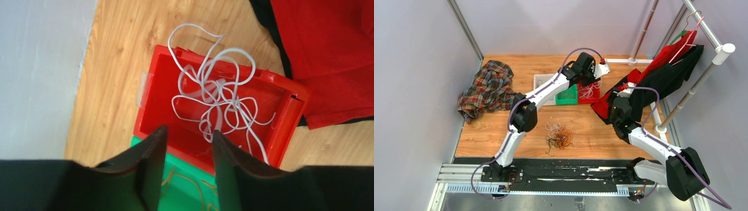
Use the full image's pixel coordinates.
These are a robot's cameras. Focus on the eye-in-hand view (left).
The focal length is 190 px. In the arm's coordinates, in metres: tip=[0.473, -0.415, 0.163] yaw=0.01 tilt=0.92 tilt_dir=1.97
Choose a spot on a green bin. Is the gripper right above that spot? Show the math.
Green bin: at (187, 169)
Going straight down, the gripper lands at: (232, 117)
Error right in the image ≈ -0.032 m
Error up in the image ≈ -0.056 m
Image right, in the arm's axes = (cos(yaw), sin(yaw)) = (cos(0.01), sin(0.01)) = (1.000, 0.010)
Image up, in the arm's axes = (-sin(yaw), cos(yaw)) = (-0.010, 1.000)
Move = error right * image right + error up * image up = -0.032 * (1.000, 0.010) + (-0.056) * (-0.010, 1.000) = (-0.031, -0.056) m
Target = tip + move = (0.473, -0.415) + (-0.031, -0.056) = (0.442, -0.471) m
Distance to move = sqrt((-0.031)^2 + (-0.056)^2) = 0.064 m
Lined up (within 0.02 m)? 0.064 >= 0.02, so no
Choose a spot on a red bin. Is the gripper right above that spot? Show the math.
Red bin: at (282, 83)
Going straight down, the gripper lands at: (232, 117)
Error right in the image ≈ 0.063 m
Error up in the image ≈ 0.042 m
Image right, in the arm's axes = (cos(yaw), sin(yaw)) = (cos(0.01), sin(0.01)) = (1.000, 0.010)
Image up, in the arm's axes = (-sin(yaw), cos(yaw)) = (-0.010, 1.000)
Move = error right * image right + error up * image up = 0.063 * (1.000, 0.010) + 0.042 * (-0.010, 1.000) = (0.063, 0.043) m
Target = tip + move = (0.473, -0.415) + (0.063, 0.043) = (0.536, -0.372) m
Distance to move = sqrt(0.063^2 + 0.043^2) = 0.076 m
Lined up (within 0.02 m)? 0.076 >= 0.02, so no
